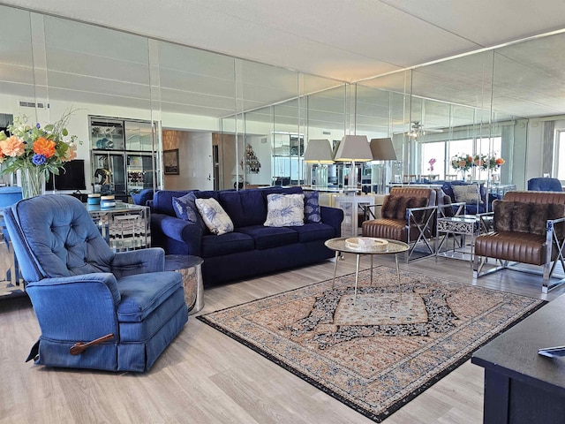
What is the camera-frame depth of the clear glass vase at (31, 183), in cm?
309.4
